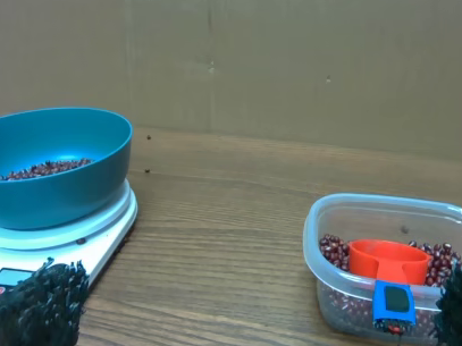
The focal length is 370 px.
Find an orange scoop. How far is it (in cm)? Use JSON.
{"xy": [385, 260], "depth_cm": 27.7}
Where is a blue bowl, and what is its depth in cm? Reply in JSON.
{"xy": [26, 138], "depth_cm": 40.8}
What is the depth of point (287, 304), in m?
0.32
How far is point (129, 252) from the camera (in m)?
0.36
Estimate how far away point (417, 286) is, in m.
0.25
